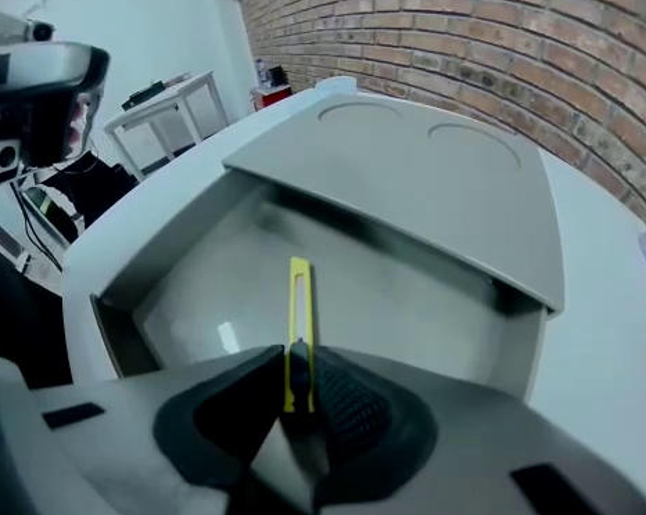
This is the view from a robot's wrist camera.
Find the utility knife and give the pixel.
Answer: (298, 316)
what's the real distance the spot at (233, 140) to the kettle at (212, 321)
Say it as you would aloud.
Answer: no kettle visible
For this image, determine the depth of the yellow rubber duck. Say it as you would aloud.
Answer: not in view
What distance is there between the spot at (435, 240) and the spot at (175, 240)? Say it as you would aloud.
Answer: seventeen centimetres
